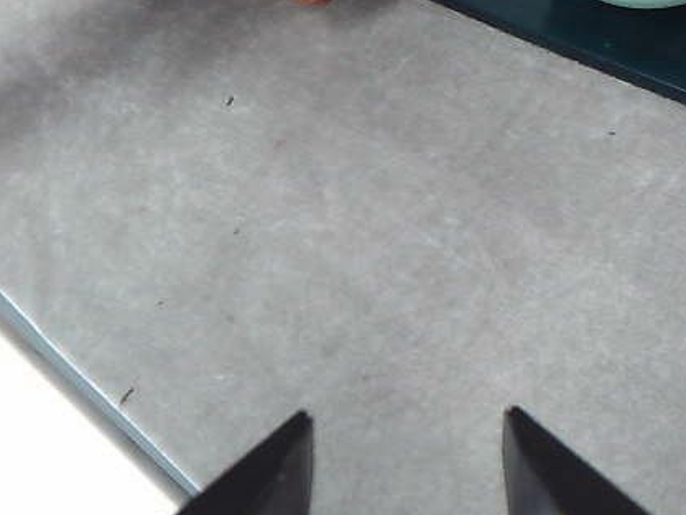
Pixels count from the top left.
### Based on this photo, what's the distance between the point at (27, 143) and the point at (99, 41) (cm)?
7.3 centimetres

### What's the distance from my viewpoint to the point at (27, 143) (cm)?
44.5 centimetres

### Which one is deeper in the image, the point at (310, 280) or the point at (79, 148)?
the point at (79, 148)

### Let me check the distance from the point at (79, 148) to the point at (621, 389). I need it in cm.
31.4 centimetres

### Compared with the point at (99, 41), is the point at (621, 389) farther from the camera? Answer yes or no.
no

